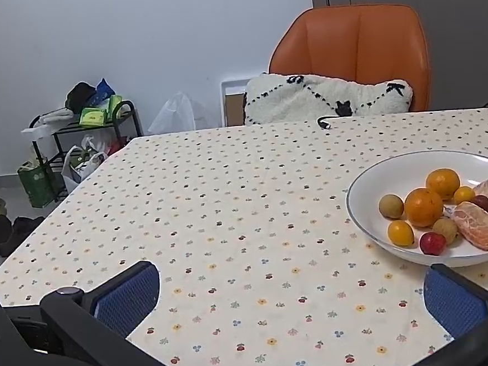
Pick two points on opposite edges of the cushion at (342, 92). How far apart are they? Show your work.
Actual size ≈ 46.0 cm
Opposite edges: (246, 100), (411, 88)
Size in the image = sqrt((411 - 246)^2 + (100 - 88)^2) = 165 px
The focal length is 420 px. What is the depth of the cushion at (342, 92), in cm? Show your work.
Distance from the camera = focal length * actual size / size in the image = 420 * 46.0 / 165 = 117.1 cm
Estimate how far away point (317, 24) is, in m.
1.196
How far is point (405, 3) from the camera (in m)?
1.770
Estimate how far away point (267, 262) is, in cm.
42.0
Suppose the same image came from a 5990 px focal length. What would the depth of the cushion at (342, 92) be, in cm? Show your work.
Distance from the camera = focal length * actual size / size in the image = 5990 * 46.0 / 165 = 1669.9 cm
